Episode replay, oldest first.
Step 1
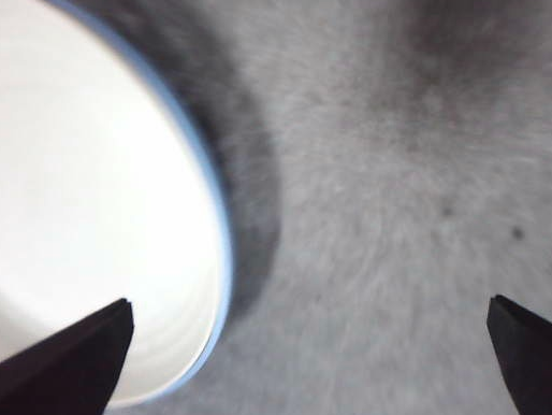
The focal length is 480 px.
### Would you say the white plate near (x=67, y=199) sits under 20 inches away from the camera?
Yes

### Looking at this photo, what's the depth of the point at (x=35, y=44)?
8.0 inches

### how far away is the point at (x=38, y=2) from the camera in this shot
7.0 inches

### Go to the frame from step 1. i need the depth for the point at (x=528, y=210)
6.2 inches

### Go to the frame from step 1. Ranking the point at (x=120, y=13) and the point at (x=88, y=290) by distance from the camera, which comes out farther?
The point at (x=88, y=290)

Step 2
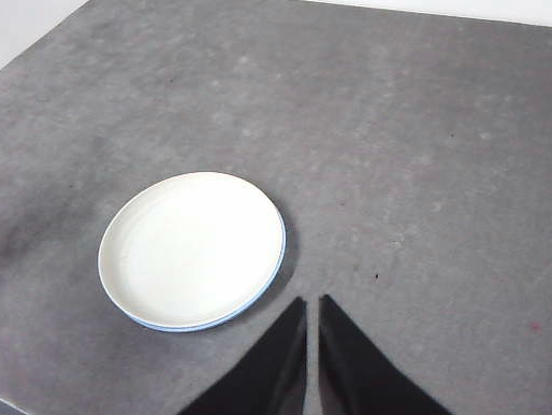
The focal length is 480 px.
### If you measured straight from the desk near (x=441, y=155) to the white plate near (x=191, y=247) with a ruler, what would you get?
13.1 inches

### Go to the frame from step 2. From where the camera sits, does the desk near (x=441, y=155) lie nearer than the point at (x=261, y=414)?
No

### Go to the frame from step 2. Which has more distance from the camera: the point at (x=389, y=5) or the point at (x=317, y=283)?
The point at (x=389, y=5)

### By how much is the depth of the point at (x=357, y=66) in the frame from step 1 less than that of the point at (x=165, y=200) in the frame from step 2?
17.7 inches

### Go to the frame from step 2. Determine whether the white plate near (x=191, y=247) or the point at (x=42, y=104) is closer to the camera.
The white plate near (x=191, y=247)

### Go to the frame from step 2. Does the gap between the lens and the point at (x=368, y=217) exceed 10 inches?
Yes

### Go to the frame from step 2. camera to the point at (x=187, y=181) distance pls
24.3 inches

